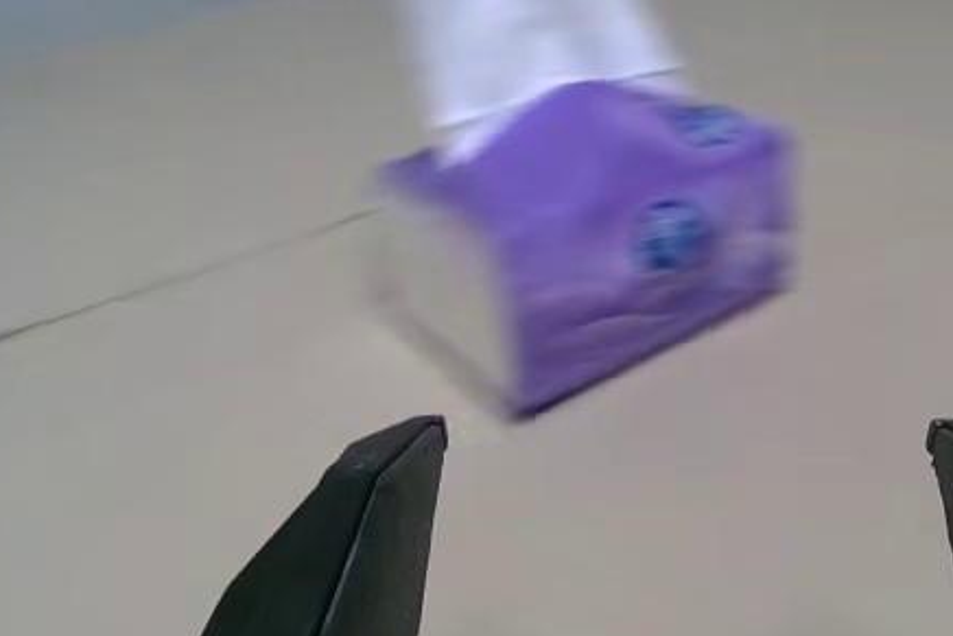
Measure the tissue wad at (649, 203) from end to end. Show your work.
Actual size ~ 14.4 cm
Endpoints: (405, 313), (788, 142)
Size in pixels = sqrt((788 - 405)**2 + (313 - 142)**2) = 419 px
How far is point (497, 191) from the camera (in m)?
0.247
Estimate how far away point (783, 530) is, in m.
0.219
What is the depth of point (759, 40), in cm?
59.9
